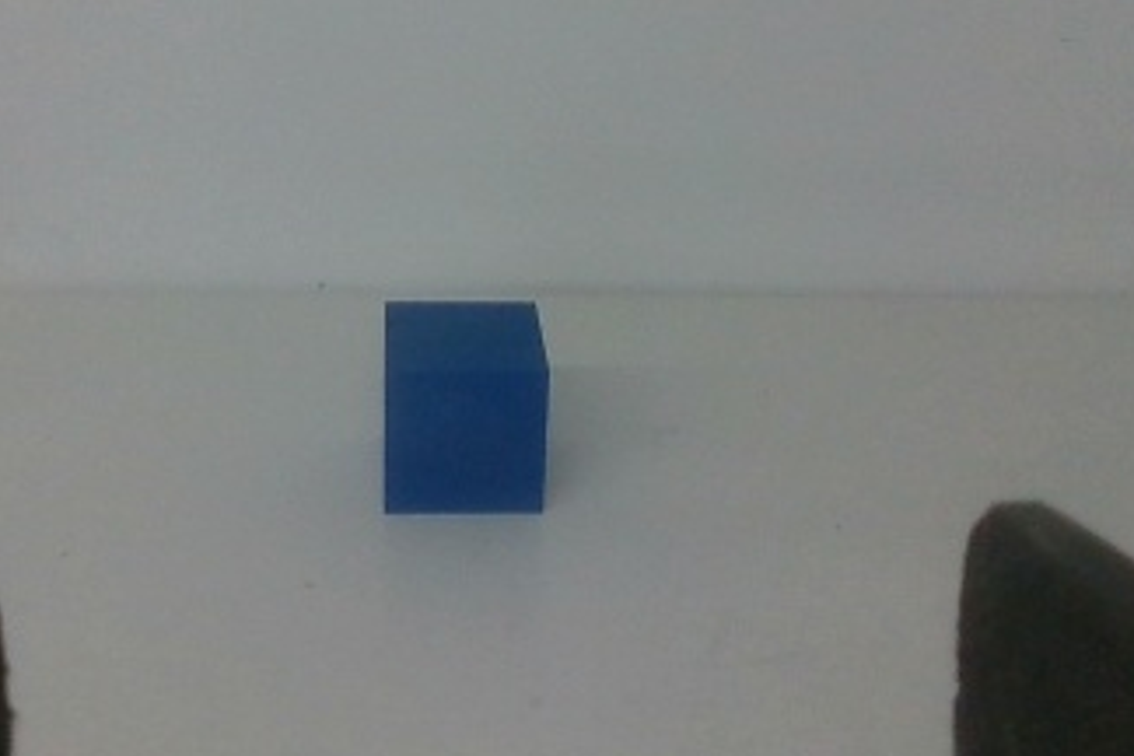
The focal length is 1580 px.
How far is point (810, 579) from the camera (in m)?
0.465
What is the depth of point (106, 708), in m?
0.415
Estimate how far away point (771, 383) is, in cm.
58.3
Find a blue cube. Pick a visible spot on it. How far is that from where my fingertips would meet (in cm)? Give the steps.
Where the fingertips would meet: at (511, 623), depth ≈ 11.9 cm
Blue cube: at (470, 407), depth ≈ 47.8 cm
Forward = object depth - fingertip depth = 47.8 - 11.9 = 35.9 cm
Right of the fingertips ≈ -0.1 cm
Down from the fingertips ≈ 2.1 cm
Straight-line distance = √(forward² + right² + down²) = √(35.9² + (-0.1)² + 2.1²) = 36.0 cm
